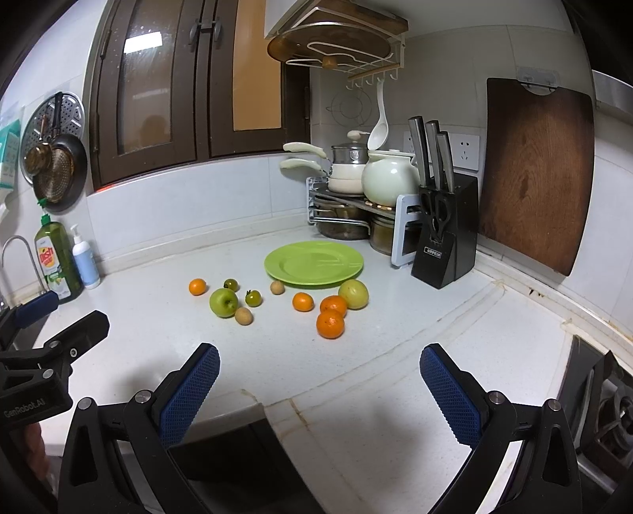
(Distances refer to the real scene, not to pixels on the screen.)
The vector from pixel x=251, y=224 to pixel x=251, y=457 has a length of 655 mm.
Measured from the camera, pixel x=154, y=212 is 577 mm away.
From the lens, pixel x=246, y=361 is about 308 mm away.
Measured from the camera, pixel x=283, y=65 is 620 mm away.
